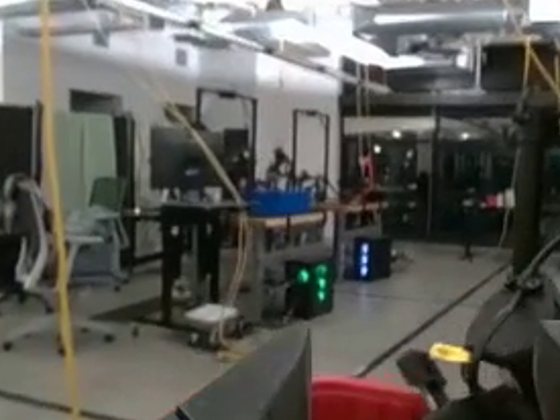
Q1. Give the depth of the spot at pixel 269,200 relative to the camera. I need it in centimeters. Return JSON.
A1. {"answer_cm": 492.1}

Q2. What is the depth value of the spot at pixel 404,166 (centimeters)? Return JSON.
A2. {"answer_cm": 603.5}

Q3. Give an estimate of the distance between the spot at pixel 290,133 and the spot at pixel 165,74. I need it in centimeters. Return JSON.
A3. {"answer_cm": 120.4}

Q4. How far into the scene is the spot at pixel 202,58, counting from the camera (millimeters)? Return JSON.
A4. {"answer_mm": 6011}

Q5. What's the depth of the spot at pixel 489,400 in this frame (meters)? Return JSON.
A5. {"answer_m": 0.479}

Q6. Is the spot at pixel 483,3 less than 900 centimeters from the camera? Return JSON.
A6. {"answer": true}

